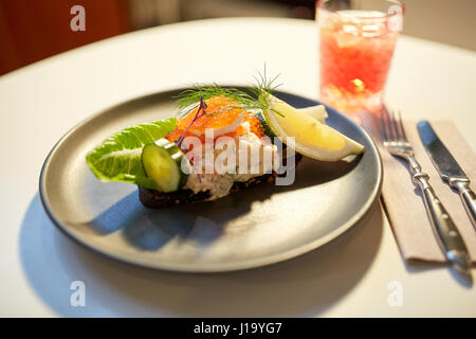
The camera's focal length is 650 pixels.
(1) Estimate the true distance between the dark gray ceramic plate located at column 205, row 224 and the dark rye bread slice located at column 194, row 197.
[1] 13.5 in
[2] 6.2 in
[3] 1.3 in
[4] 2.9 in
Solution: 3
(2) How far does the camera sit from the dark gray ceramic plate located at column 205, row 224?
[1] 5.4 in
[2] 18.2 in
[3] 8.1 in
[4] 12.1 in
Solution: 2
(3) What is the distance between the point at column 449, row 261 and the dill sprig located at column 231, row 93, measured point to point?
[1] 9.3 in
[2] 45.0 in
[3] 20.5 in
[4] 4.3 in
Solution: 1
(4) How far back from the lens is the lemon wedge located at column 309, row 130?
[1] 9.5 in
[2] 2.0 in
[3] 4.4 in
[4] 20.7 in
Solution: 4
